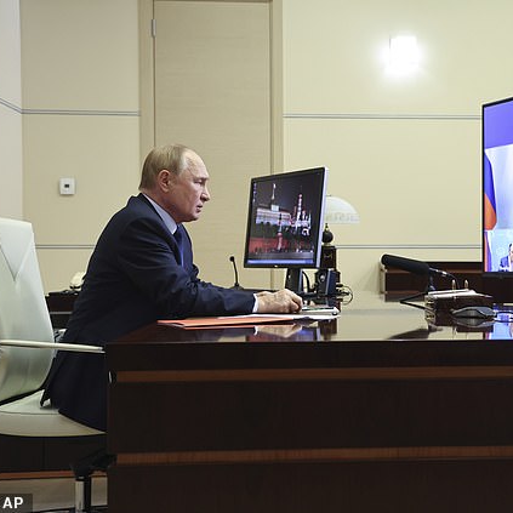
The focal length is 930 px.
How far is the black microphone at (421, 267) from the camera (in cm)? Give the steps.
Edges: (380, 259), (452, 275)
Physical size parallel to the image plane ≈ 22.8 cm
Size in the image = √((452 - 380)² + (275 - 259)²) = 74 px
Distance from the camera = focal length × physical size / size in the image = 930 × 22.8 / 74 = 286.5 cm
